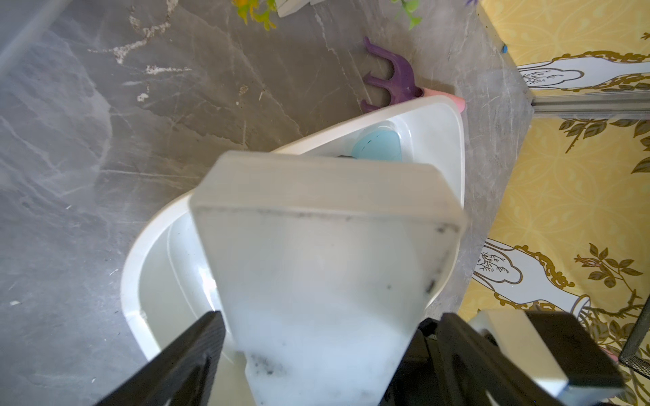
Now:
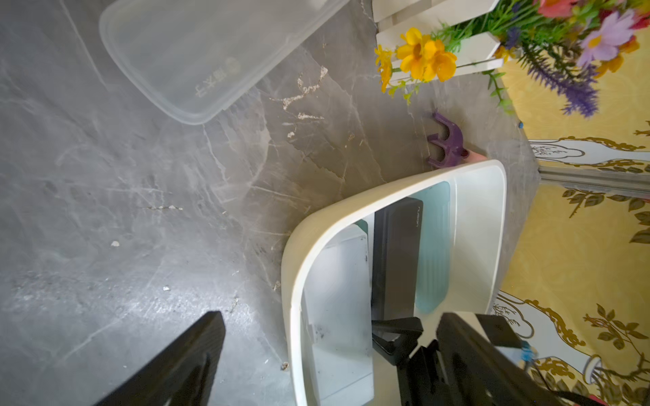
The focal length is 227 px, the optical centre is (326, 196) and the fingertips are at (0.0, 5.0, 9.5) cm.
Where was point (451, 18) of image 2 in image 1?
out of view
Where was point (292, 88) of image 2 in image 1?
[123, 31]
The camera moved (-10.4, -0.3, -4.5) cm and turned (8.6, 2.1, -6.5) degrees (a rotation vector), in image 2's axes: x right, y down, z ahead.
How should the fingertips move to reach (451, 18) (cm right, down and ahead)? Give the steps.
Match in image 1: out of view, so can't triangulate
Depth by eye ≈ 18.8 cm
Right of the camera ≈ 10.3 cm
Down from the camera ≈ -13.9 cm
Offset = (right, down, depth) - fingertips = (10.3, -13.9, 18.8) - (0.0, 5.0, 9.5) = (10.3, -18.9, 9.3) cm
Would closing now pinch that exact spot? no
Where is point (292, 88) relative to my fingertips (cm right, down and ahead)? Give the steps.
Match in image 1: (123, 31)
Lens distortion: small
Corrected for the turn = (123, 31) rotated by (-8.6, -2.1, 6.5) degrees = (146, 54)
Shift in x = 146 - 292 = -146 px
Pixels from centre = 146 - 326 = -180 px
Depth = (focal length · move right - pixels from centre · move ahead) / shift = (227 · (-10.4) - (-180) · (-4.5)) / (-146) = (-2360.8 - 810) / (-146) = -3170.8 / (-146) = 21.7 cm
Right of the camera ≈ -3.3 cm
Down from the camera ≈ -9.7 cm
Offset = (right, down, depth) - fingertips = (-3.3, -9.7, 21.7) - (0.0, 5.0, 9.5) = (-3.3, -14.7, 12.2) cm
Would closing now pinch that exact spot? no
